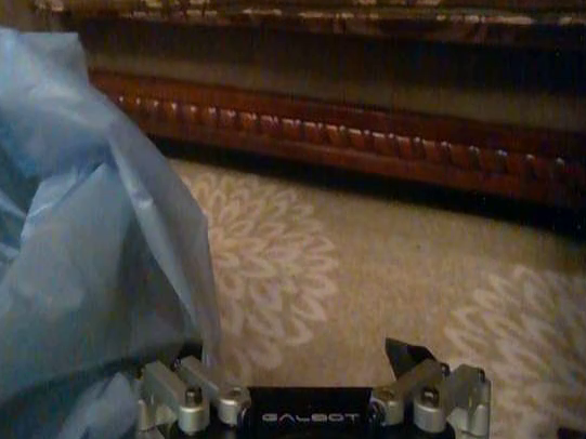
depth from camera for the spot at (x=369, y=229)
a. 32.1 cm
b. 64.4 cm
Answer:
b.
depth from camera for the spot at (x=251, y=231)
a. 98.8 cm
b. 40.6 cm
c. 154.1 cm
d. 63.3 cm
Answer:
d.
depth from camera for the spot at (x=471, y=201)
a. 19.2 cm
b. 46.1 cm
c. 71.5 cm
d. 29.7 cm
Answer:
c.
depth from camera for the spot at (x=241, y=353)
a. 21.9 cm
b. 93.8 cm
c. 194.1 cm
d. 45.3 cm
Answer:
d.
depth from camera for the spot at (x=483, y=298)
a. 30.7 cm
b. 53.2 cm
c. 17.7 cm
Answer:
b.
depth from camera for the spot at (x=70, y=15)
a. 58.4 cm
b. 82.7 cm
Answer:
a.
